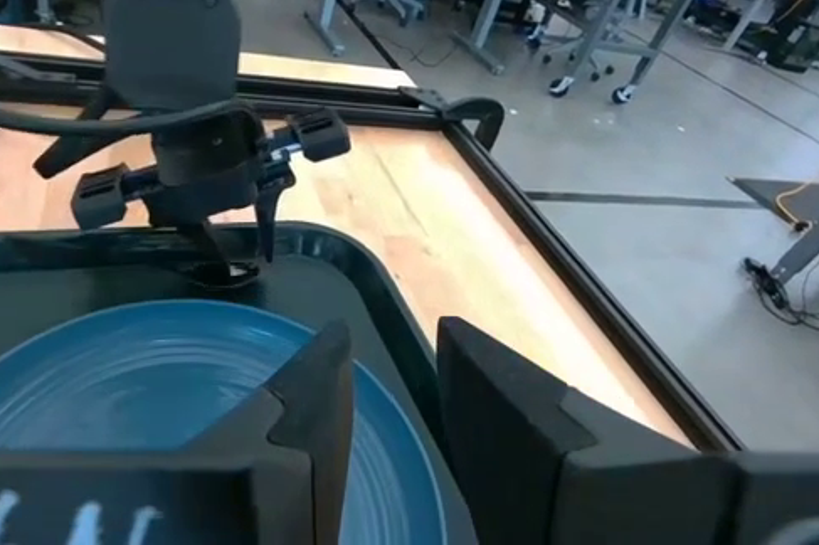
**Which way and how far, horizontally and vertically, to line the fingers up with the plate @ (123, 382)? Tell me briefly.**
Shift 13.2 centimetres left and 12.1 centimetres down.

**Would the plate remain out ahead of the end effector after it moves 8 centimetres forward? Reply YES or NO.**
YES

